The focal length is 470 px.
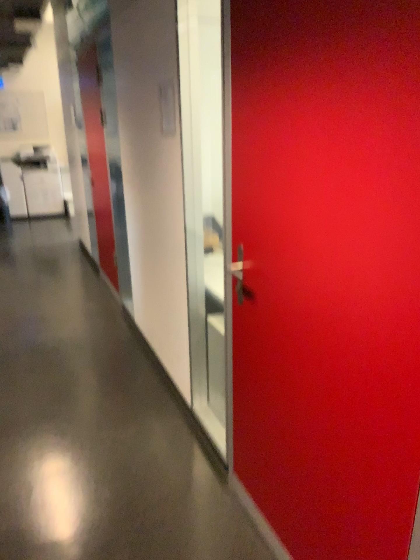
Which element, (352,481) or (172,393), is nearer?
(352,481)

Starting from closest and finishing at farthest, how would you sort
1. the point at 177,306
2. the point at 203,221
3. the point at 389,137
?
the point at 389,137, the point at 203,221, the point at 177,306

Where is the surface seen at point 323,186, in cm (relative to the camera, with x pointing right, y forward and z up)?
(29, 117, 22)

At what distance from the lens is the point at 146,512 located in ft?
6.29

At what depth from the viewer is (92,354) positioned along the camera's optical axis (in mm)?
3150

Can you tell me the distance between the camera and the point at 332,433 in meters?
1.31

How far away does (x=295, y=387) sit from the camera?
1.48 meters

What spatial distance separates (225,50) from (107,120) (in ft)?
6.83

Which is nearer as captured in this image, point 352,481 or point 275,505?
point 352,481

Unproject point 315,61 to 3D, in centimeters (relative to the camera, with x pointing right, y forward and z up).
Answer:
(25, 112, 51)

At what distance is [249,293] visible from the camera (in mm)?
1686

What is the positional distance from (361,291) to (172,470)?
1.43m

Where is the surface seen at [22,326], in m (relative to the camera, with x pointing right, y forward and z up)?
(-1.43, 3.60, -0.40)

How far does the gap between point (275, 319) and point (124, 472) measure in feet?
3.71

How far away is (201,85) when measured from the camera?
203cm

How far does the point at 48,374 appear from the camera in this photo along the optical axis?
2934 mm

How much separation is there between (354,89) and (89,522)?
181 cm

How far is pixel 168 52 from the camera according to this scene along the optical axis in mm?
2125

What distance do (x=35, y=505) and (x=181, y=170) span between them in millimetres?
1562

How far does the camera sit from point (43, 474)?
2.12 metres

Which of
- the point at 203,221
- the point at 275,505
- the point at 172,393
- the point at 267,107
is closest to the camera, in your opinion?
the point at 267,107

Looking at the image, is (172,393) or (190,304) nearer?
(190,304)

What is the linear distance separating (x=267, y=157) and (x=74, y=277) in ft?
11.7
